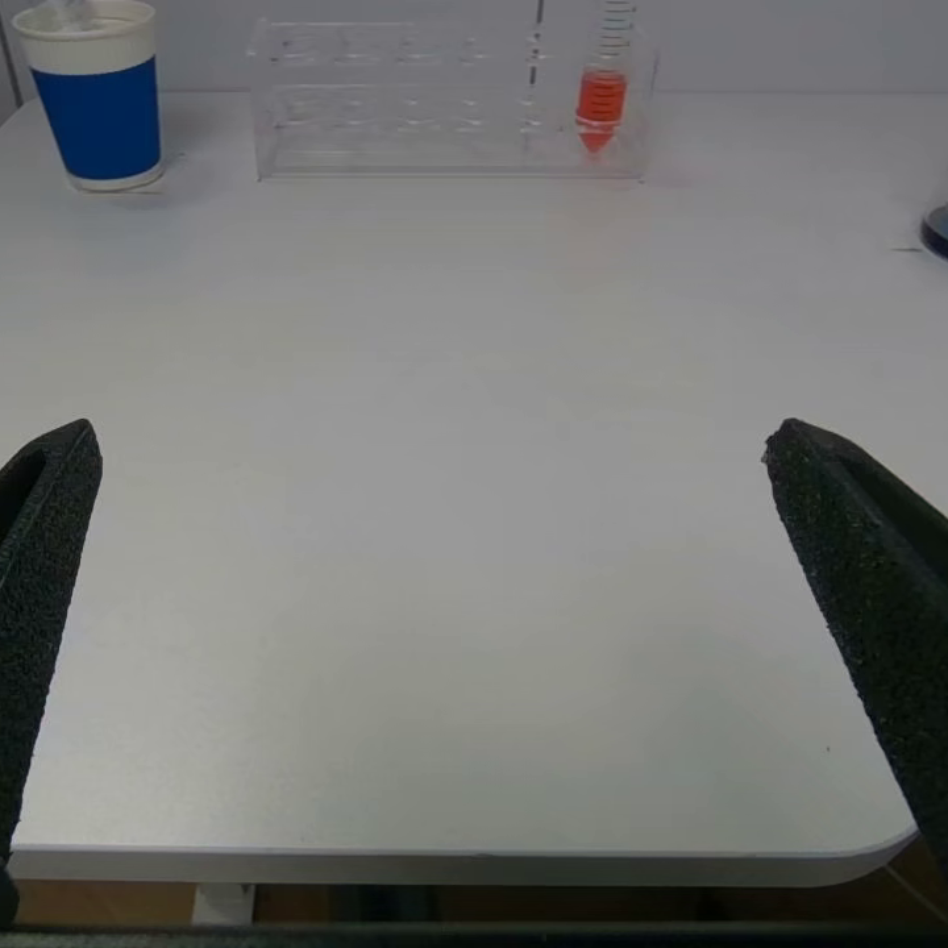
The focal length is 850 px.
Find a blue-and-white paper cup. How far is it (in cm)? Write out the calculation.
Position in the image: (88, 41)
Edges: (41, 98), (157, 91)
Apparent size = sqrt((157 - 41)**2 + (98 - 91)**2) = 116 px
Actual size ~ 6.6 cm
Depth = focal length * actual size / apparent size = 850 * 6.6 / 116 = 48.4 cm
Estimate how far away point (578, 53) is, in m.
0.633
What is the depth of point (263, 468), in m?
0.321
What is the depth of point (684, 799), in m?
0.218
